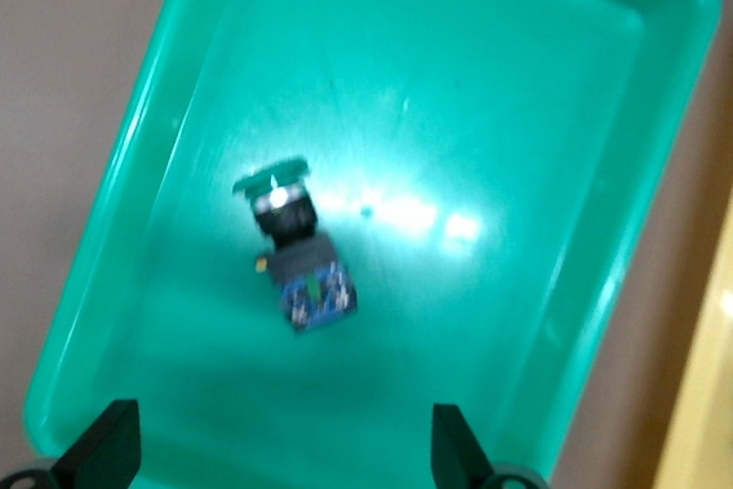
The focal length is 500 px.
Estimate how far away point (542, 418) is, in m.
0.245
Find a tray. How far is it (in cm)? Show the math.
Location: (552, 349)
Edge pixels: (123, 121), (617, 295)
Size in the image = sqrt((617 - 123)^2 + (295 - 121)^2) = 524 px
Real size: about 24.7 cm
Depth = focal length * real size / size in the image = 500 * 24.7 / 524 = 23.6 cm
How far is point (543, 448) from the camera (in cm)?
24.1
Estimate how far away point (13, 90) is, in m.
0.257
